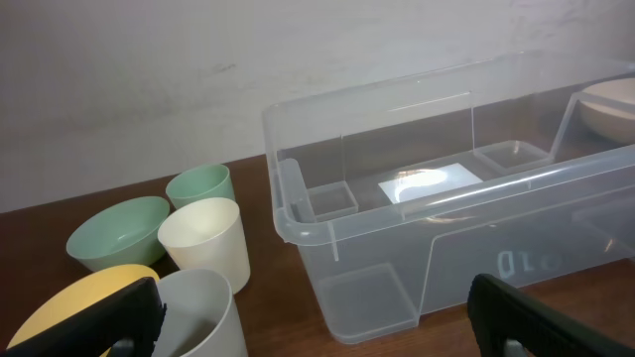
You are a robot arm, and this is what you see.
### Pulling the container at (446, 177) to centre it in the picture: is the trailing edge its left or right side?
right

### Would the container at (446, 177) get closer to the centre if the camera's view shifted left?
no

